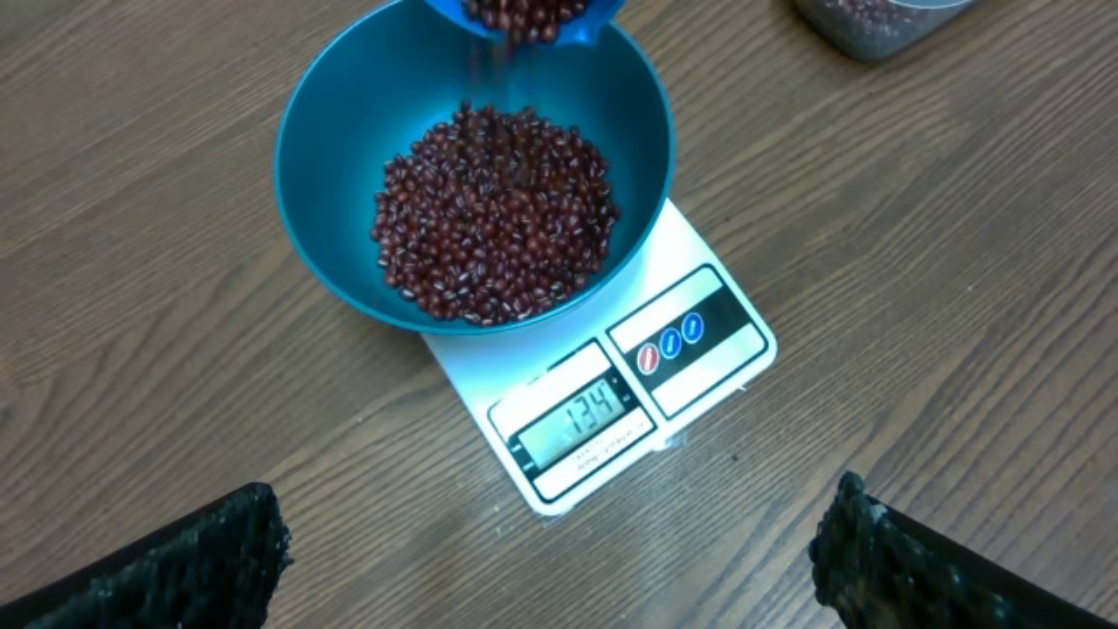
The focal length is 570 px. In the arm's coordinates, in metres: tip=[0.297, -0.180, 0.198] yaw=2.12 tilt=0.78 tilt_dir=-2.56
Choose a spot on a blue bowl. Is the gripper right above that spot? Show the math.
Blue bowl: pixel (390, 79)
Where the gripper would land: (571, 508)
Offset right in the image ≈ -0.090 m
Offset up in the image ≈ 0.203 m
Image right, in the arm's axes = (cos(yaw), sin(yaw)) = (cos(2.12), sin(2.12)) = (-0.522, 0.853)
Image up, in the arm's axes = (-sin(yaw), cos(yaw)) = (-0.853, -0.522)
Move = offset right × image right + offset up × image up = -0.090 × (-0.522, 0.853) + 0.203 × (-0.853, -0.522) = (-0.126, -0.183) m
Goal = tip + move = (0.297, -0.180) + (-0.126, -0.183) = (0.171, -0.363) m
Distance to move = √((-0.126)² + (-0.183)²) = 0.222 m
Lined up (within 0.02 m)? 0.222 ≥ 0.02, so no
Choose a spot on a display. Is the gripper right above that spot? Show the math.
Display: pixel (591, 409)
Where the gripper would land: (571, 508)
Offset right in the image ≈ 0.010 m
Offset up in the image ≈ 0.049 m
Image right, in the arm's axes = (cos(yaw), sin(yaw)) = (cos(2.12), sin(2.12)) = (-0.522, 0.853)
Image up, in the arm's axes = (-sin(yaw), cos(yaw)) = (-0.853, -0.522)
Move = offset right × image right + offset up × image up = 0.010 × (-0.522, 0.853) + 0.049 × (-0.853, -0.522) = (-0.047, -0.017) m
Goal = tip + move = (0.297, -0.180) + (-0.047, -0.017) = (0.250, -0.197) m
Distance to move = √((-0.047)² + (-0.017)²) = 0.050 m
Lined up (within 0.02 m)? 0.050 ≥ 0.02, so no
